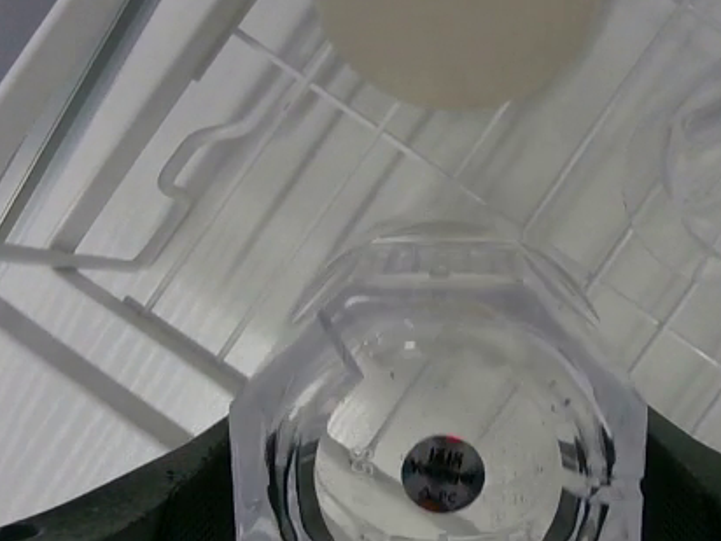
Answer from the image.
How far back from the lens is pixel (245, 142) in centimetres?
Depth: 26.2 cm.
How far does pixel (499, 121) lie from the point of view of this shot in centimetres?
25.0 cm from the camera.
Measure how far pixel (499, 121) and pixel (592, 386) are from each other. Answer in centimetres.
Roughly 15.9 cm in a straight line.
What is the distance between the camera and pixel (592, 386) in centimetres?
The depth is 10.9 cm.
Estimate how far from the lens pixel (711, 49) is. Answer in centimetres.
24.2 cm or so.
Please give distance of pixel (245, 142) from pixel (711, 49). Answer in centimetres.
Approximately 17.4 cm.
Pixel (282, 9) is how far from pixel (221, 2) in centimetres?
Approximately 2.2 cm.
